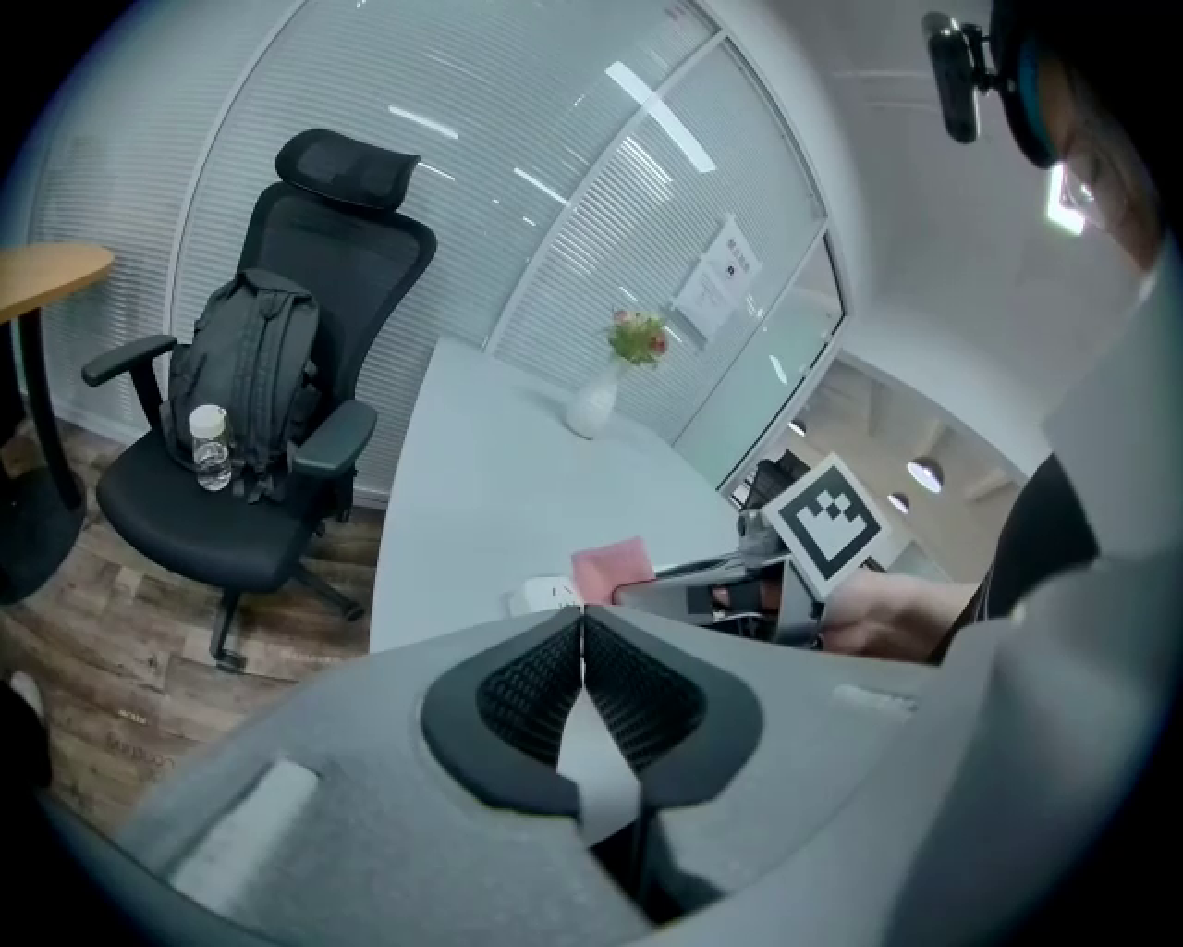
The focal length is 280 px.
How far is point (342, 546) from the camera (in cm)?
78.7
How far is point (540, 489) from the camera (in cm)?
37.5
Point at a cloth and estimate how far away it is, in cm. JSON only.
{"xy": [621, 563], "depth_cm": 21.9}
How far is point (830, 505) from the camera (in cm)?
13.7
